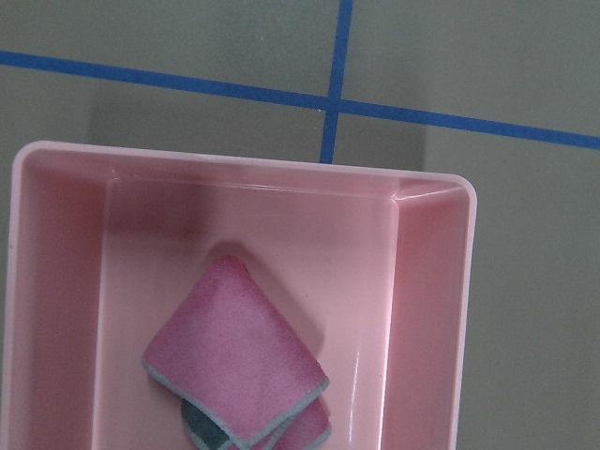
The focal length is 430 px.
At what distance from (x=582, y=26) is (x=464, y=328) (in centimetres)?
27.8

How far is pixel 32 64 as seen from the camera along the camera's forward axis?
315mm

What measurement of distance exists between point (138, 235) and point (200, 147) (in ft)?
0.264

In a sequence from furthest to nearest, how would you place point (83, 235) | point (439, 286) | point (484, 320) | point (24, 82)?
point (484, 320) → point (24, 82) → point (83, 235) → point (439, 286)

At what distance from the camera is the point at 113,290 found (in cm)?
32.4

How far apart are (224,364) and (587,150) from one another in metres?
0.331

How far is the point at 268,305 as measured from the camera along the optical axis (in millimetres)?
302

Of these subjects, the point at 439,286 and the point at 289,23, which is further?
the point at 289,23

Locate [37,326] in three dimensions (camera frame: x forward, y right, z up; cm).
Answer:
(24.4, -14.9, -5.8)

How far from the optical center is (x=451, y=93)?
34.1cm

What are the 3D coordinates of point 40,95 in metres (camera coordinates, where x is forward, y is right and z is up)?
(0.317, -0.191, 0.094)

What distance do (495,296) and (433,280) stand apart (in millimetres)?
106

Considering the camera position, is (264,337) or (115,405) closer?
(264,337)

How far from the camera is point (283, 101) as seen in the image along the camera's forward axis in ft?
1.086

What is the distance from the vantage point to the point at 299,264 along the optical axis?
334mm

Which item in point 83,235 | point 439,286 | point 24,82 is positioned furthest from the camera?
point 24,82

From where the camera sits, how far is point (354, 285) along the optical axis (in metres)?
0.338

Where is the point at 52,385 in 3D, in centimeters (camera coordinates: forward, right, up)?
(26.5, -15.3, -10.0)

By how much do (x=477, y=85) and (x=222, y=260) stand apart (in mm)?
241

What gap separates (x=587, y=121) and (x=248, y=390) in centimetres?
33.9

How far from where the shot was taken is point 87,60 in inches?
12.54

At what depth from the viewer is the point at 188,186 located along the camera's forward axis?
324 mm
